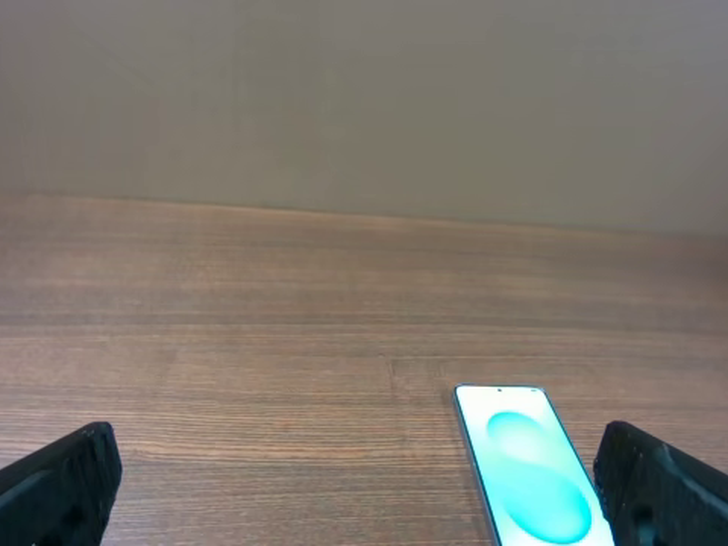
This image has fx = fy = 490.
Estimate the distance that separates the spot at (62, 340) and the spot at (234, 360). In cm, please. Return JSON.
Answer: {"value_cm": 13.0}
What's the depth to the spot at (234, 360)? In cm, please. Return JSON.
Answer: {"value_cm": 36.8}
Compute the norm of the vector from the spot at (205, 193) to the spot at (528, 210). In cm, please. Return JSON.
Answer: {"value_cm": 41.7}
